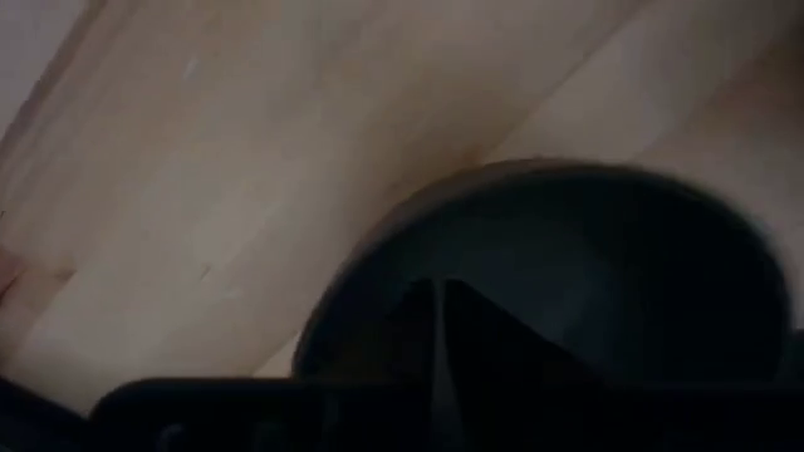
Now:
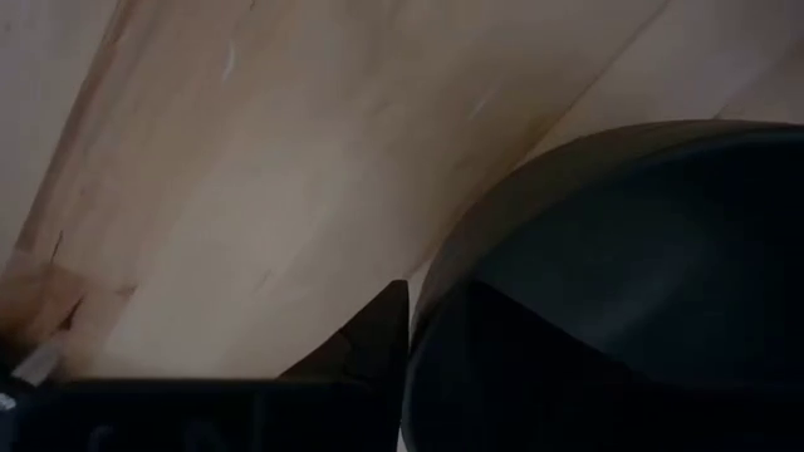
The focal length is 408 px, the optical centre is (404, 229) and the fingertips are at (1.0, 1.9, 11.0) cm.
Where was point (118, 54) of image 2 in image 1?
[88, 36]
